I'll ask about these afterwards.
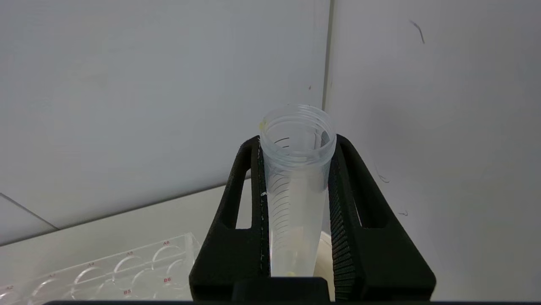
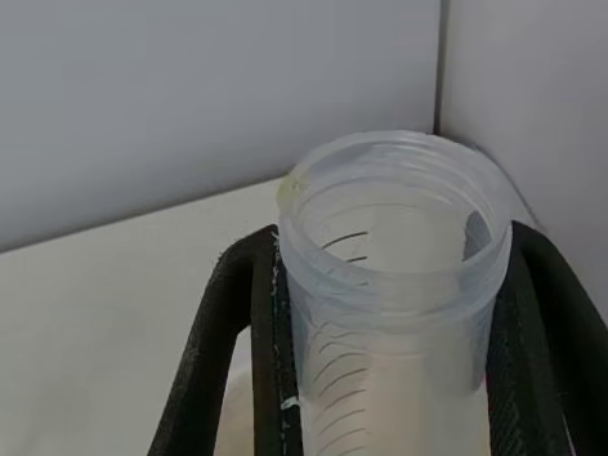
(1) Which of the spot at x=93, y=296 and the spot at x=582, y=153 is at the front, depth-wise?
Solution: The spot at x=582, y=153.
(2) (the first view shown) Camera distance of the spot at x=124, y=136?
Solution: Around 12.0 inches.
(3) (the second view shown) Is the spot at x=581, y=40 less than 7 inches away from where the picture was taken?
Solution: No.
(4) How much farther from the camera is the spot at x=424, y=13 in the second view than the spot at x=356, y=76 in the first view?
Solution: 1.8 inches.
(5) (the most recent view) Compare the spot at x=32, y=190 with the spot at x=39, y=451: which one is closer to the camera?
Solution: The spot at x=39, y=451.
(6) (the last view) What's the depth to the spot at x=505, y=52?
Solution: Around 11.1 inches.
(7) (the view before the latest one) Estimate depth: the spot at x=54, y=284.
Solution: Around 10.3 inches.
